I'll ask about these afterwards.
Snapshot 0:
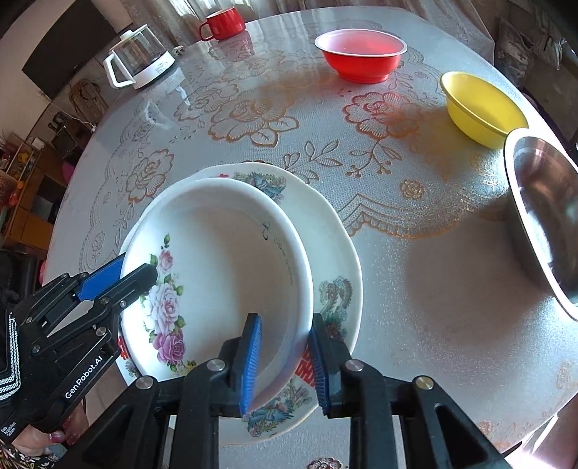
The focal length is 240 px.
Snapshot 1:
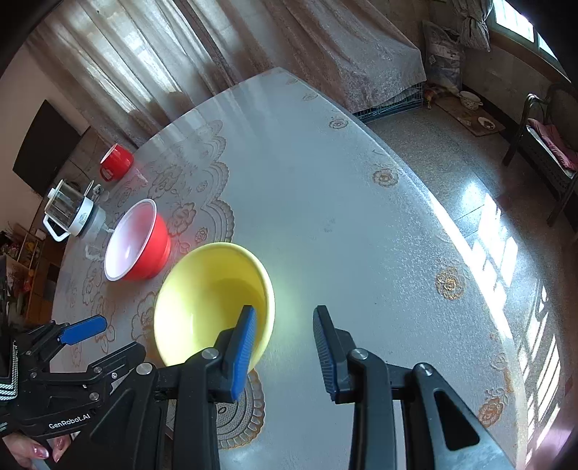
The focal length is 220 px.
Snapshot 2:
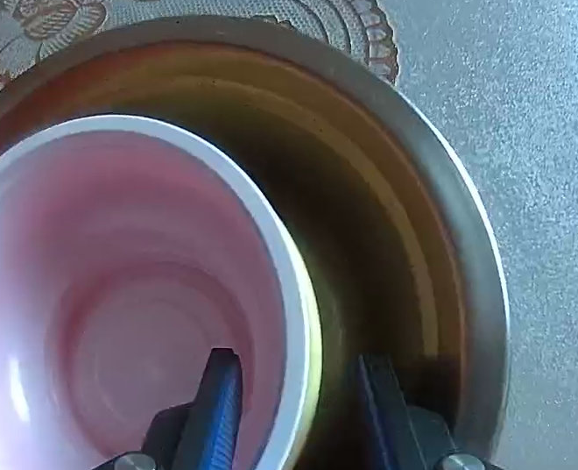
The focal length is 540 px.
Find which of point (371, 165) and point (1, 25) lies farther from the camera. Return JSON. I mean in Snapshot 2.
{"result": "point (1, 25)"}

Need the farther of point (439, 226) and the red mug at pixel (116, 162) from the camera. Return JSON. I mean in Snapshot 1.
{"result": "red mug at pixel (116, 162)"}

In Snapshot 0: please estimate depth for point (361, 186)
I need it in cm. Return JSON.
{"result_cm": 19.0}

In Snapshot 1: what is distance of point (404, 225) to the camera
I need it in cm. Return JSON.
{"result_cm": 17.6}

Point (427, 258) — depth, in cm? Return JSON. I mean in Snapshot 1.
{"result_cm": 15.7}

